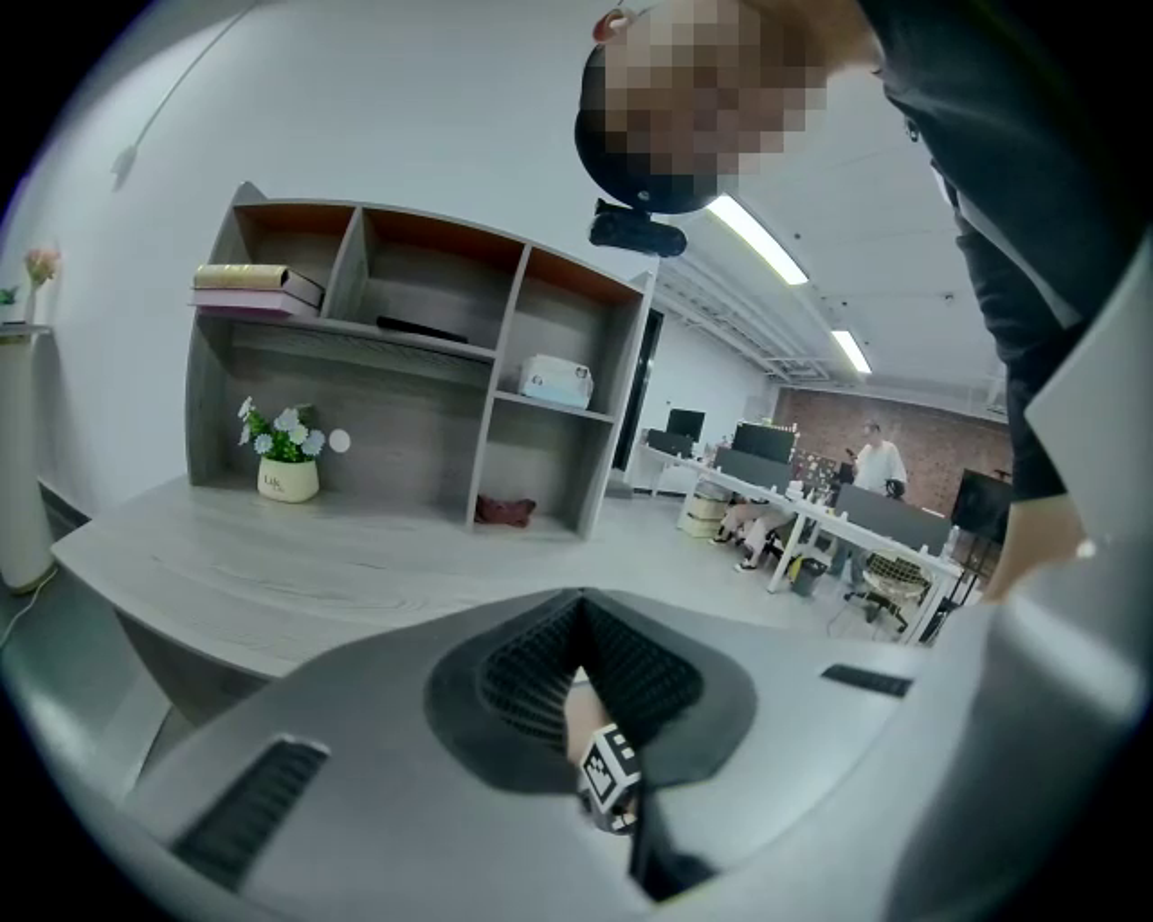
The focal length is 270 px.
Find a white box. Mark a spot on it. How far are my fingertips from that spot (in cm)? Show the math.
Where the fingertips would meet: at (598, 585), depth ≈ 11.0 cm
White box: at (550, 379), depth ≈ 50.0 cm
Ahead = object depth - fingertip depth = 50.0 - 11.0 = 39.0 cm
Right of the fingertips ≈ -6.4 cm
Down from the fingertips ≈ -21.1 cm
Straight-line distance = √(ahead² + right² + down²) = √(39.0² + (-6.4)² + (-21.1)²) = 44.8 cm
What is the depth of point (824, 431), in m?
3.710
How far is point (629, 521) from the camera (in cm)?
266.9
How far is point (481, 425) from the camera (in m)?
0.443
